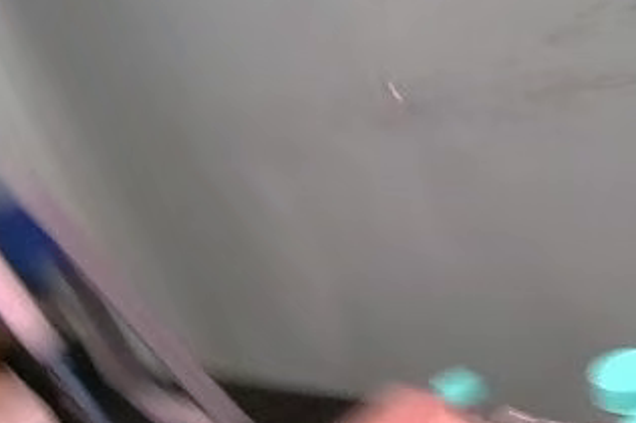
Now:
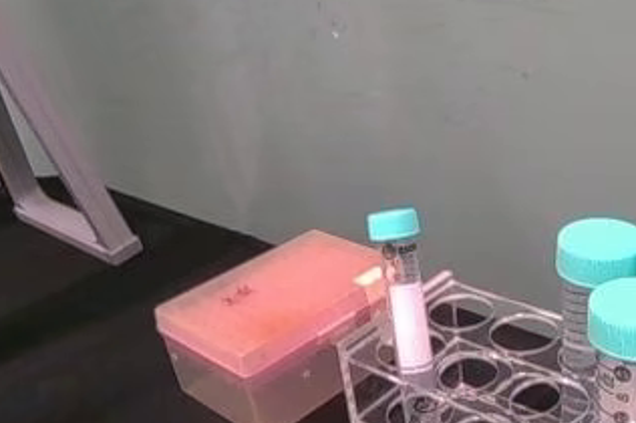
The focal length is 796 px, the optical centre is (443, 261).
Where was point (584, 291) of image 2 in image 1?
[626, 417]
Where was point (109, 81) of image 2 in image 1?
[199, 274]
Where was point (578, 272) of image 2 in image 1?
[616, 404]
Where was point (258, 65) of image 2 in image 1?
[324, 233]
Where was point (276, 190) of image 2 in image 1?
[365, 338]
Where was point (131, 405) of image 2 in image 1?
out of view
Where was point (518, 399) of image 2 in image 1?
out of view
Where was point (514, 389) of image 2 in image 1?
out of view
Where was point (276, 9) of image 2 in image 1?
[328, 183]
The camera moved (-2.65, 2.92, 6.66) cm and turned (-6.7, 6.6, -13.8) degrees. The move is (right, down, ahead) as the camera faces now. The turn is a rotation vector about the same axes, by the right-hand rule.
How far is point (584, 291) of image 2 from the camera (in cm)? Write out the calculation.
Same point in image 1: (626, 417)
Lens distortion: small
With the camera's turn undone = (626, 417) rotated by (6.7, -6.6, 13.8) degrees = (500, 348)
Shift in x = 500 - 584 = -84 px
Pixels from centre = 500 - 443 = 57 px
Depth = (focal length × move right - pixels from centre × move ahead) / shift = (796 × (-2.65) - 57 × 6.66) / (-84) = (-2109.4 - 379.62) / (-84) = -2489.02 / (-84) = 29.6 cm
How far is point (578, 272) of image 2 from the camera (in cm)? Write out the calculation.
Same point in image 1: (616, 404)
Lens distortion: small
With the camera's turn undone = (616, 404) rotated by (6.7, -6.6, 13.8) degrees = (494, 334)
Shift in x = 494 - 578 = -84 px
Pixels from centre = 494 - 443 = 51 px
Depth = (focal length × move right - pixels from centre × move ahead) / shift = (796 × (-2.65) - 51 × 6.66) / (-84) = (-2109.4 - 339.66) / (-84) = -2449.06 / (-84) = 29.2 cm
